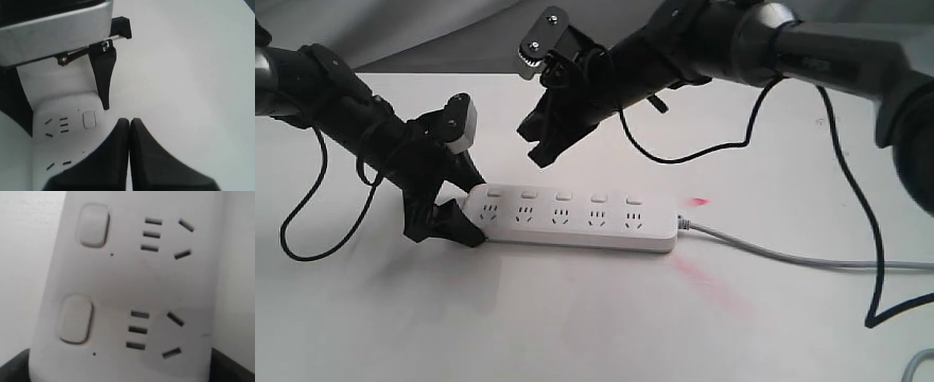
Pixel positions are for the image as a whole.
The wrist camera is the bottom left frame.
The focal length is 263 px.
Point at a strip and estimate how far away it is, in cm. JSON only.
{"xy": [123, 368], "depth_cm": 9.1}
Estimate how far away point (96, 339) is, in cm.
9.3
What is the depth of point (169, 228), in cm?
10.6
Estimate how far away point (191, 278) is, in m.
0.102
